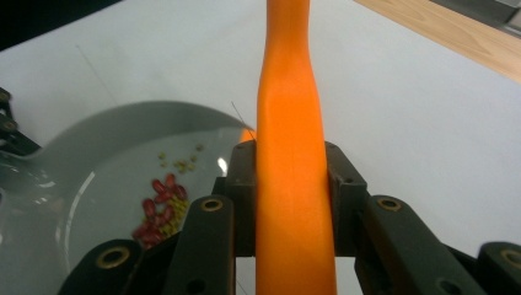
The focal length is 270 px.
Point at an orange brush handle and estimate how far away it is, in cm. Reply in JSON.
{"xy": [294, 248], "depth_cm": 7.3}
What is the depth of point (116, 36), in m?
0.312
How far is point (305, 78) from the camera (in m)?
0.101
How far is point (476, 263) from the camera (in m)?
0.059
